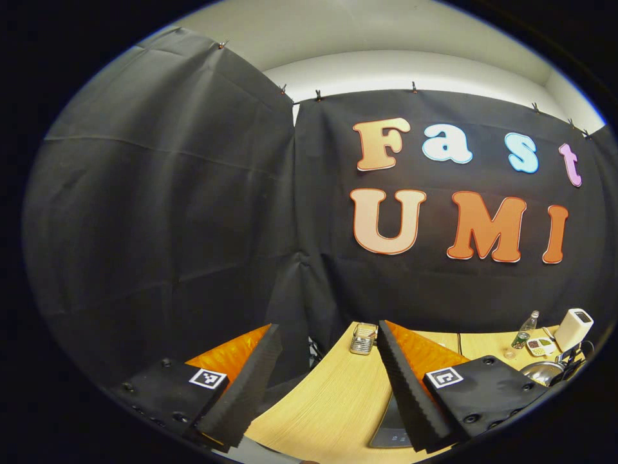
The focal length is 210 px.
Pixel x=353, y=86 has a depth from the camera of 36.2 inches.
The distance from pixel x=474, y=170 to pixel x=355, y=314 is 35.9 inches.
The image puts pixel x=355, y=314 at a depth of 35.0 inches.
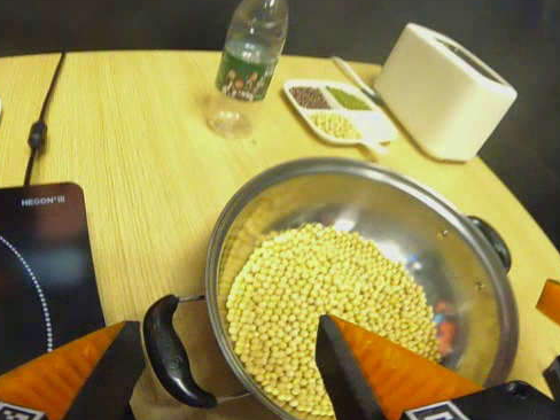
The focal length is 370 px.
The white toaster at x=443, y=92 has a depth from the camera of 17.2 inches.
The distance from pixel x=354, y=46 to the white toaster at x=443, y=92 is 11.6 inches.
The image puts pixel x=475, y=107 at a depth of 15.6 inches.
